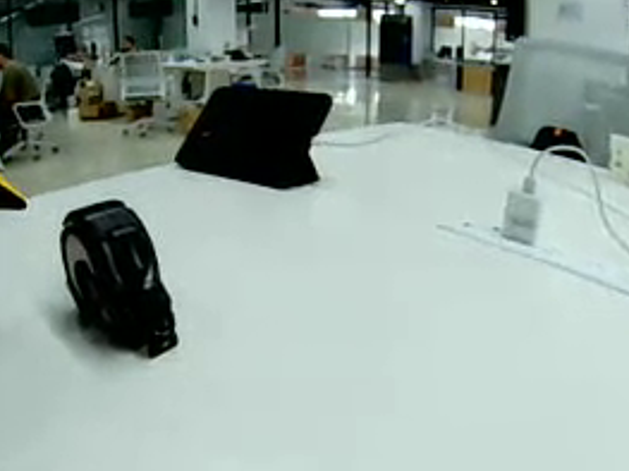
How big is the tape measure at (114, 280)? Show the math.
Physical size ≈ 9.9 cm
Edges: (91, 204), (136, 348)
Size in the image = sqrt((136 - 91)^2 + (348 - 204)^2) = 151 px
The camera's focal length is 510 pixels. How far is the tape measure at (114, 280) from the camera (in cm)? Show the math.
Depth = focal length * physical size / size in the image = 510 * 9.9 / 151 = 33.4 cm
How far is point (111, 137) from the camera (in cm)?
443.4
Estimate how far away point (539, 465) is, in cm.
21.6
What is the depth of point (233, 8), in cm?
510.1
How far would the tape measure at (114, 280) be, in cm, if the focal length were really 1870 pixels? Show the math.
Depth = focal length * physical size / size in the image = 1870 * 9.9 / 151 = 122.6 cm
